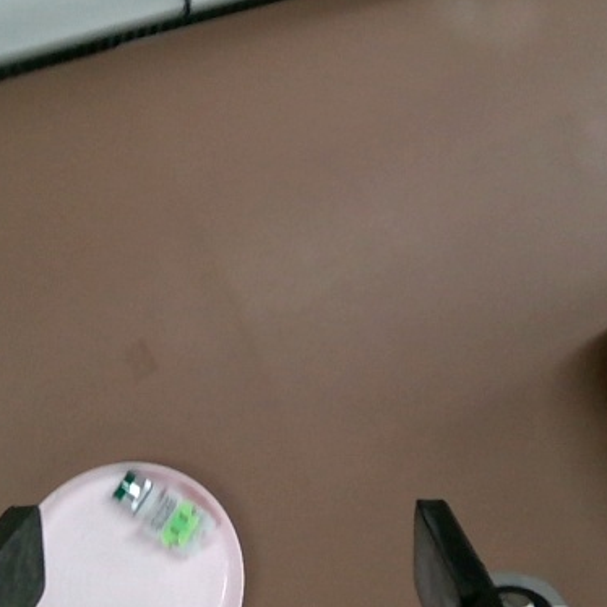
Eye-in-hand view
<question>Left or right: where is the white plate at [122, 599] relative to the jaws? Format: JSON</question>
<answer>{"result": "left"}</answer>
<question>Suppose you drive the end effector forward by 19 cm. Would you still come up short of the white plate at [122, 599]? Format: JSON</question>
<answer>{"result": true}</answer>
